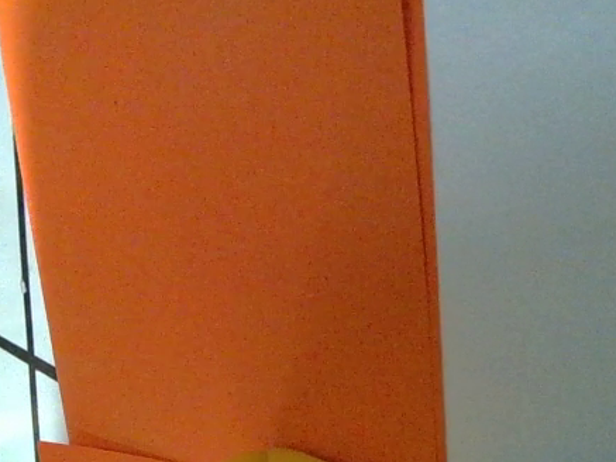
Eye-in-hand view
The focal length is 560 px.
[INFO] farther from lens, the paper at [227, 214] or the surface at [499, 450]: The paper at [227, 214]
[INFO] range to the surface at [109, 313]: 4.5in
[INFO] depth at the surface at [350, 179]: 3.1in
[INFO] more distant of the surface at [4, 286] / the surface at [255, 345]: The surface at [4, 286]
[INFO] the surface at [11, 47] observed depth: 4.9in
